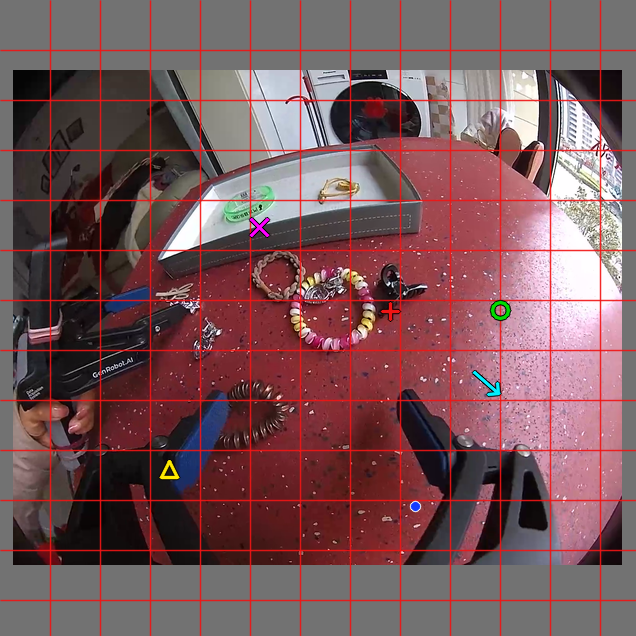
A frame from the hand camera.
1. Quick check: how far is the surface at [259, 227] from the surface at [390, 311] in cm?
Around 13.6 cm.
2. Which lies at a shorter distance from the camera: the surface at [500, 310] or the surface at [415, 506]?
The surface at [415, 506].
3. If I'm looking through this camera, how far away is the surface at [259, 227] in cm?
Around 19.6 cm.
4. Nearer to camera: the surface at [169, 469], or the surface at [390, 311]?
The surface at [169, 469].
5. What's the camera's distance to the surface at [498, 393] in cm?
Around 11.1 cm.
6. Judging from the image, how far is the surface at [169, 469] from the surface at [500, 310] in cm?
Around 21.6 cm.
